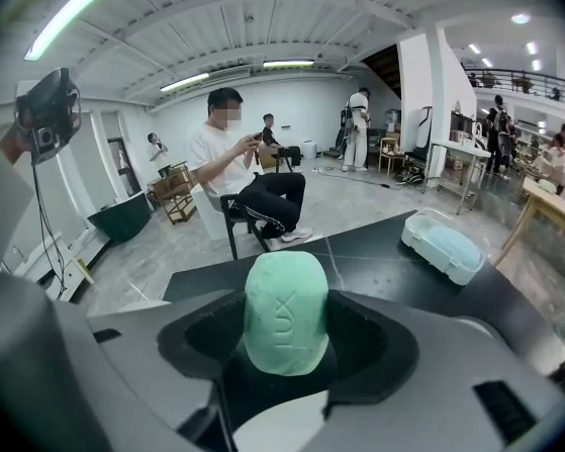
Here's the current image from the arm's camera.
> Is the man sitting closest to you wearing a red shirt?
No, his shirt is white.
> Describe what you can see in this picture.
A gripper holds a bar of soap over a dark table in a bright, white-walled workshop, where a man sits looking at something in his hands and other people are in the background.
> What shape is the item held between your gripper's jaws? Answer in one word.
Oval
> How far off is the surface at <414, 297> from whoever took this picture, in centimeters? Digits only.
13.8
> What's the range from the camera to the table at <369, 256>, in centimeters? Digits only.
19.8
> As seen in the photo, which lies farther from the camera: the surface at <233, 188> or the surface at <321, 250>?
surface at <233, 188>
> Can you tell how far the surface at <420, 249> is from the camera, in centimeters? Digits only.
16.9
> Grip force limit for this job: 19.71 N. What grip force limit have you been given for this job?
19.71 N
